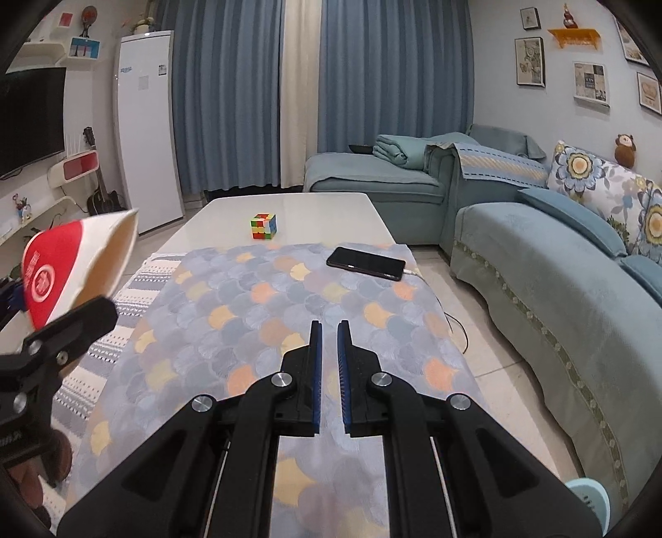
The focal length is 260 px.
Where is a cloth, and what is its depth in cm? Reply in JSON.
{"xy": [249, 311], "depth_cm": 42.2}
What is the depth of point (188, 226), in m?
0.780
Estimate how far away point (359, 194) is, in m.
1.066
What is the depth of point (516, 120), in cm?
136.3
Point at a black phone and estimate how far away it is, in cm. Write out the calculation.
Position in the image: (367, 263)
Endpoints: (330, 255), (403, 271)
Apparent size = √((403 − 330)² + (271 − 255)²) = 75 px
True size ≈ 16.5 cm
Distance = focal length × true size ÷ apparent size = 260 × 16.5 ÷ 75 = 57.2 cm
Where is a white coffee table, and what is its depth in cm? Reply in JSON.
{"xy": [290, 203], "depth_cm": 94.8}
